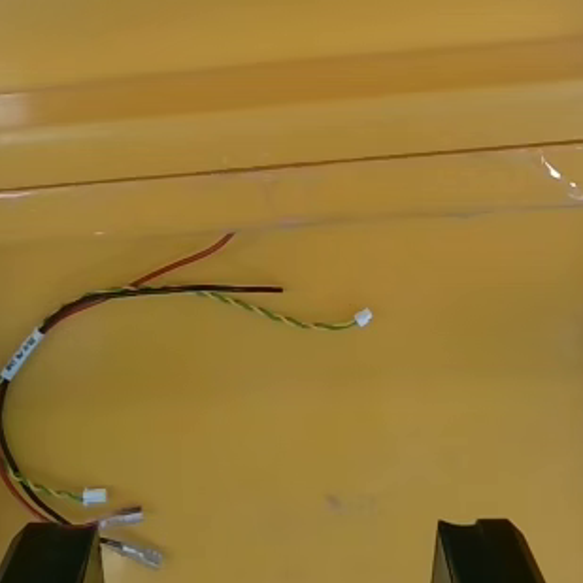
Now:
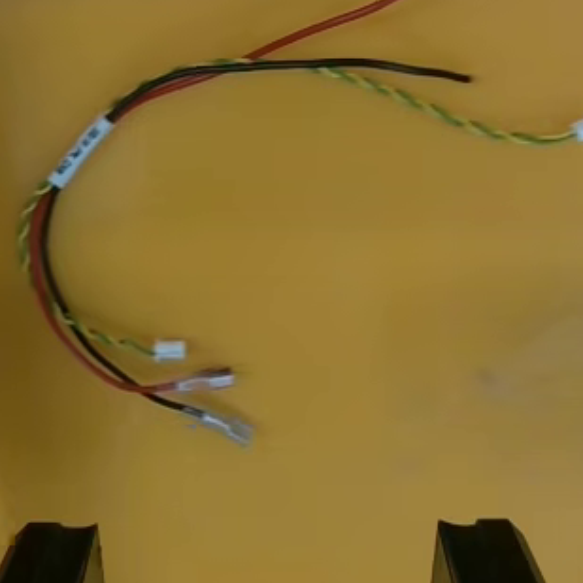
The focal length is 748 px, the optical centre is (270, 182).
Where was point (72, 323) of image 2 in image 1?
[21, 480]
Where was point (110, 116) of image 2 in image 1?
[42, 328]
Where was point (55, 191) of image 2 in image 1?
[6, 383]
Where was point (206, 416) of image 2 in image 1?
[124, 546]
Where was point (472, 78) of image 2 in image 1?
[284, 288]
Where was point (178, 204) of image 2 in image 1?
[93, 386]
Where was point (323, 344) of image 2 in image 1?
[207, 483]
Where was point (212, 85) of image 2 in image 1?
[110, 304]
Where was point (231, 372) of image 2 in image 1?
[141, 510]
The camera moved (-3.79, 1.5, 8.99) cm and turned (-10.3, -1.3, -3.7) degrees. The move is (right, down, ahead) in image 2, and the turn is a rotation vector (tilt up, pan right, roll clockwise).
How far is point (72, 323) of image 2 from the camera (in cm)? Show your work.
Match in image 1: (21, 480)
Lens distortion: small
Corrected for the turn = (21, 480) rotated by (10.3, 1.3, 3.7) degrees = (38, 317)
Parallax in x = 38 - 72 = -34 px
Pixels from centre = 38 - 270 = -232 px
Depth = (focal length × move right - pixels from centre × move ahead) / parallax = (748 × (-3.79) - (-232) × 8.99) / (-34) = (-2834.92 - (-2085.68)) / (-34) = -749.24 / (-34) = 22.0 cm
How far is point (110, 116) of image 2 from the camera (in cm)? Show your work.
Match in image 1: (42, 328)
Lens distortion: small
Corrected for the turn = (42, 328) rotated by (10.3, 1.3, 3.7) degrees = (60, 177)
Parallax in y = 177 - 116 = 61 px
Pixels from centre = 177 - 182 = -5 px
Depth = (focal length × move down - pixels from centre × move ahead) / parallax = (748 × 1.5 - (-5) × 8.99) / 61 = (1122 - (-44.95)) / 61 = 1166.95 / 61 = 19.1 cm
